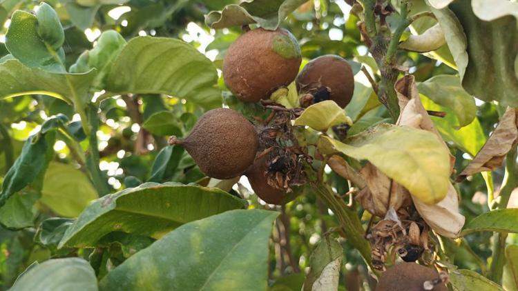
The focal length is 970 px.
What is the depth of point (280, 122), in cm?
56.9
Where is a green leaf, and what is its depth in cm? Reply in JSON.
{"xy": [148, 211], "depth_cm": 56.3}
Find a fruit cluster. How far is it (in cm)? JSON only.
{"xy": [274, 133], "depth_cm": 56.8}
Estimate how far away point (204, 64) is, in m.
0.657
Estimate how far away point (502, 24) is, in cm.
51.9
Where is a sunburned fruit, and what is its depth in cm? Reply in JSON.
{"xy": [221, 143], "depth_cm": 54.7}
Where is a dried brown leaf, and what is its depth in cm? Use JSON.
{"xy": [420, 119], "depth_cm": 51.7}
